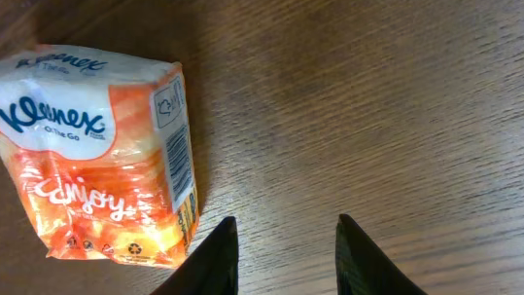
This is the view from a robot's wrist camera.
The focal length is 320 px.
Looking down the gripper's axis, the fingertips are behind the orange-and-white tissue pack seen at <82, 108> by 6 mm.
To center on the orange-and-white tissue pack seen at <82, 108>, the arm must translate left.
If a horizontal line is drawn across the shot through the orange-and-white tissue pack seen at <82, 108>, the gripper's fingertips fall below it.
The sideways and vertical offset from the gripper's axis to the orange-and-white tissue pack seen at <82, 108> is 55 mm to the left and 38 mm up.
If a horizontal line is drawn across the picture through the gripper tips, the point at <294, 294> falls below it.
